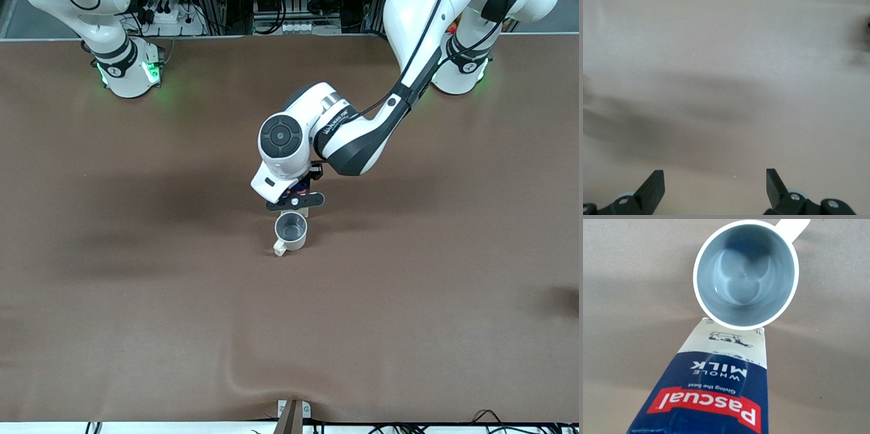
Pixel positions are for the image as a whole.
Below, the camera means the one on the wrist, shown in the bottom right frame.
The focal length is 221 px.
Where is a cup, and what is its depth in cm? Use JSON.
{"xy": [745, 272], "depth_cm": 24.6}
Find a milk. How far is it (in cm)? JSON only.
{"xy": [715, 396], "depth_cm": 10.8}
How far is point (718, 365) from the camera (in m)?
0.133
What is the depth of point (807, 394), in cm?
30.3
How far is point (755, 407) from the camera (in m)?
0.110
